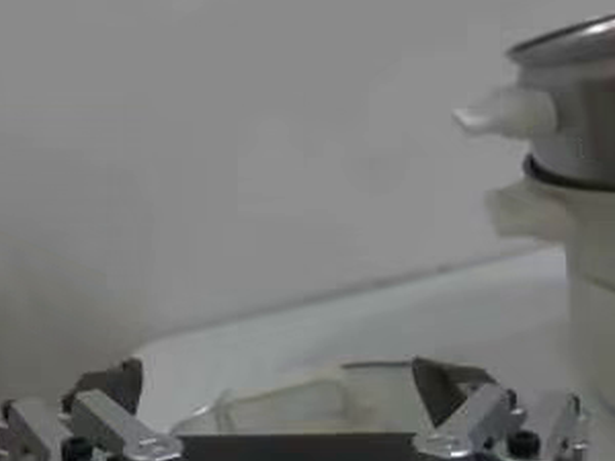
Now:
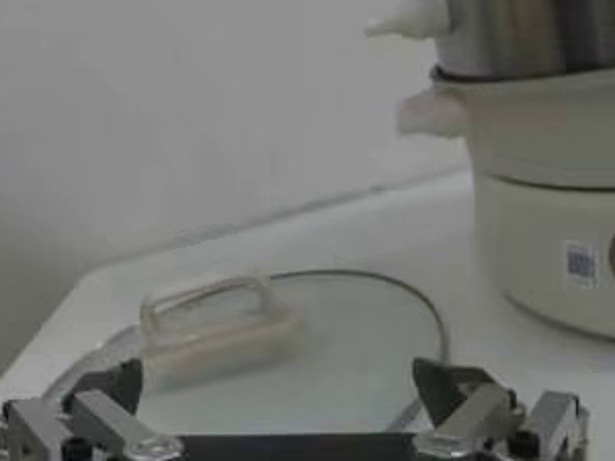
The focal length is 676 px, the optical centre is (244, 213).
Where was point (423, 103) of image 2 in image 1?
[520, 204]
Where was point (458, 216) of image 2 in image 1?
[535, 304]
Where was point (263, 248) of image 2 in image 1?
[326, 330]
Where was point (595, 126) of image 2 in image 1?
out of view
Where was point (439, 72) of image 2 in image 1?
[535, 167]
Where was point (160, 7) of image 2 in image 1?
[224, 81]
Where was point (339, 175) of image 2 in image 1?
[402, 252]
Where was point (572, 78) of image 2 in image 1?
out of view
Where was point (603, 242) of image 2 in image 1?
out of view
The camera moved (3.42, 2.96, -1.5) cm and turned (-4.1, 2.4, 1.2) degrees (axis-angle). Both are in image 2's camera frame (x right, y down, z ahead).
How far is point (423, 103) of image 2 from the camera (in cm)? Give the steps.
Match in image 1: (520, 204)
Lens distortion: small
Corrected for the turn = (520, 204) rotated by (4.1, -2.4, -1.2) degrees = (488, 151)
Shift in x = 488 - 423 = 65 px
Pixels from centre = 488 - 244 = 244 px
Depth = (focal length * move right - pixels from centre * move ahead) / shift = (676 * 3.42 - 244 * (-1.5)) / 65 = (2311.92 - (-366)) / 65 = 2677.92 / 65 = 41.2 cm
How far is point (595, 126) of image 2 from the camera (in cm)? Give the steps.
Match in image 1: out of view, so can't triangulate
Depth: about 30.8 cm
